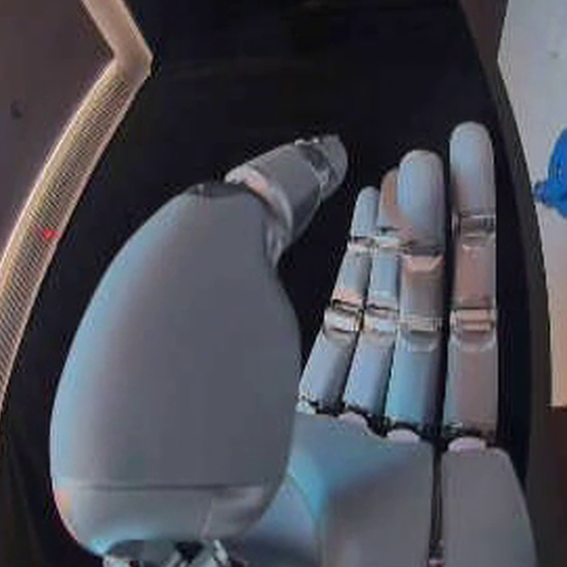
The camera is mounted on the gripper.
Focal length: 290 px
camera-to-spot at pixel (x=82, y=189) minus camera-to-spot at pixel (x=47, y=176)? In cm, please.
=> 16.7 cm
How far from the camera would you say the spot at pixel (x=99, y=137) is? In cm, please.
=> 120.4 cm
The spot at pixel (x=93, y=141) is how far from the camera? In cm, please.
=> 117.7 cm
In three-dimensional space, how far apart are the spot at pixel (x=55, y=185) and the spot at pixel (x=47, y=176)? In cm, please.
=> 5.3 cm
How much further from the camera does the spot at pixel (x=97, y=111) appear to be than the spot at pixel (x=44, y=88)? In cm, please.
=> 23.6 cm
From the spot at pixel (x=97, y=111), how far is the spot at pixel (x=82, y=189)? In cm, please.
=> 34.3 cm
Please compute the straight-line distance between the spot at pixel (x=93, y=141) and the spot at pixel (x=44, y=88). In cm, please.
=> 34.0 cm
